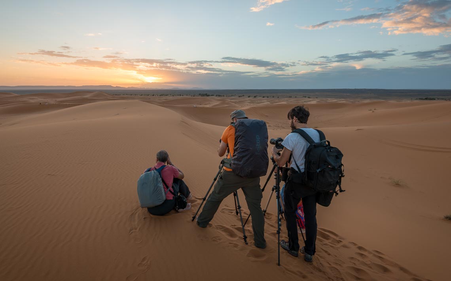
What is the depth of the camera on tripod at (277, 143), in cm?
347.7
